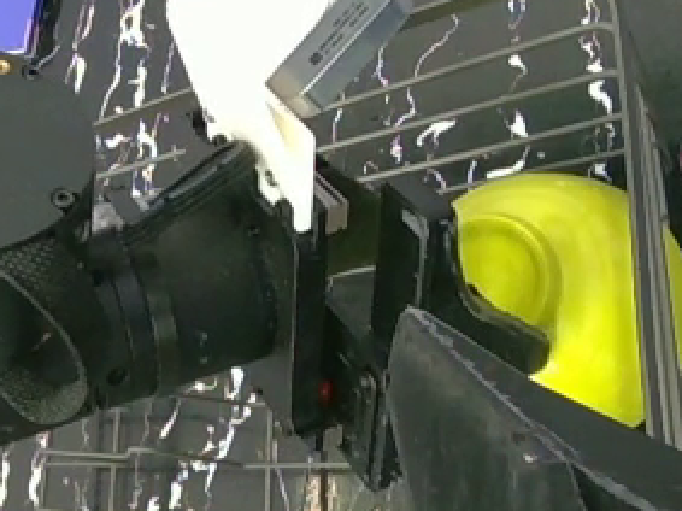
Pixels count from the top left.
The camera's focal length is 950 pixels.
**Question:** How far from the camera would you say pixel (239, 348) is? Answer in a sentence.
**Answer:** Pixel (239, 348) is at a depth of 264 mm.

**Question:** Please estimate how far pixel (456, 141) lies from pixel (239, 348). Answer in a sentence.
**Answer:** The 3D distance between pixel (456, 141) and pixel (239, 348) comes to 240 mm.

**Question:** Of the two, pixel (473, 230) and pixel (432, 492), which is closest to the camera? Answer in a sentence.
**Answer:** For pixel (473, 230) versus pixel (432, 492), closer to the camera is pixel (432, 492).

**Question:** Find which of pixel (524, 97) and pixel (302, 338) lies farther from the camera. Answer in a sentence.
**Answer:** Out of pixel (524, 97) and pixel (302, 338), the one further from the camera is pixel (524, 97).

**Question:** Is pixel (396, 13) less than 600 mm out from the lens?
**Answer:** Yep.

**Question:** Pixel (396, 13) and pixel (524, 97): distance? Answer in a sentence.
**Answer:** Taking depth into account, pixel (396, 13) and pixel (524, 97) are 240 mm apart.

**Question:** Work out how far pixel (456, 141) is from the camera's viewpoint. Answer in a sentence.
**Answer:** From the look of it, pixel (456, 141) is 473 mm from the camera.

